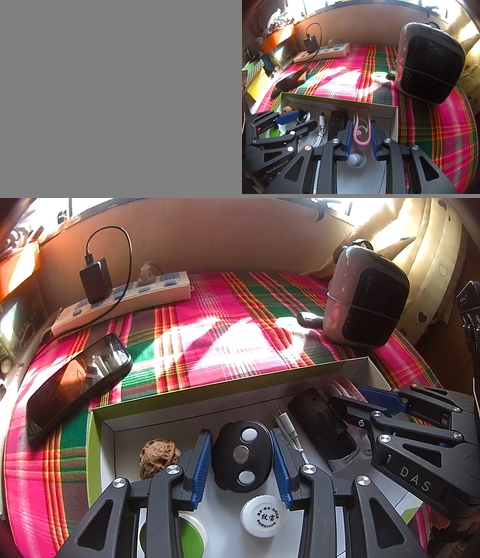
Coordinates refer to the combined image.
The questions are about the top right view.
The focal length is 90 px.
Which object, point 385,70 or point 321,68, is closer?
point 385,70

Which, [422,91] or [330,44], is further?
[330,44]

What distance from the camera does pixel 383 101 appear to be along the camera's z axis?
16.0cm

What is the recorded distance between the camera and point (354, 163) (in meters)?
0.08

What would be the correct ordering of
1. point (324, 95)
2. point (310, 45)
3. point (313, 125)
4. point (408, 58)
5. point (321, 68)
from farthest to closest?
point (310, 45) → point (321, 68) → point (324, 95) → point (313, 125) → point (408, 58)

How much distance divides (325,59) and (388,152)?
31.9 centimetres

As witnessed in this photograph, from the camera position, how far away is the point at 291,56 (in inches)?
15.16

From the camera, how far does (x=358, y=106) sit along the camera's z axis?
0.12 meters

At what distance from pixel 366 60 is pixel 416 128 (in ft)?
0.72

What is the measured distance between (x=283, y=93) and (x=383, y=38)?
16.01 inches

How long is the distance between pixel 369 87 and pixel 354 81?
0.125 ft

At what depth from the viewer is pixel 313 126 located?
4.97 inches

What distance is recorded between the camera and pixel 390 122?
13.2cm

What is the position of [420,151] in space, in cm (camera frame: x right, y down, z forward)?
(5.1, 4.4, 5.7)

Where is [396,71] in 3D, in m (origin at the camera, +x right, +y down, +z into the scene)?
(0.064, -0.051, 0.148)

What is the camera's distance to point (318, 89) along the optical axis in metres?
0.19

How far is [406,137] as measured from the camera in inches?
4.66

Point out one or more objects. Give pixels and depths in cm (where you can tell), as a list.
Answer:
- white USB cable (322,128)
- space heater (429,62): 9.0 cm
- pink U-shaped ear hook (362,143): 10.2 cm
